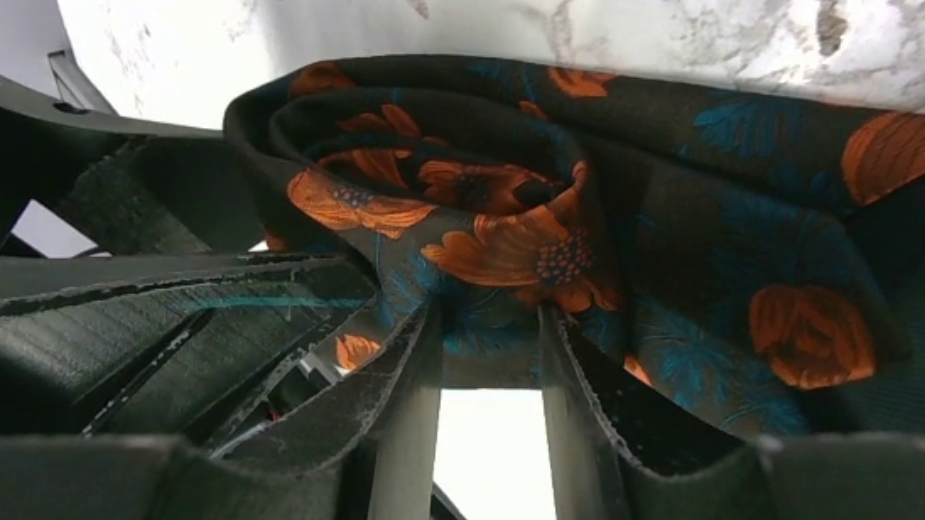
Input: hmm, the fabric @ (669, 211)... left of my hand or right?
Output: right
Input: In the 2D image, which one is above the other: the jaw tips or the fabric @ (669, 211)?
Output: the fabric @ (669, 211)
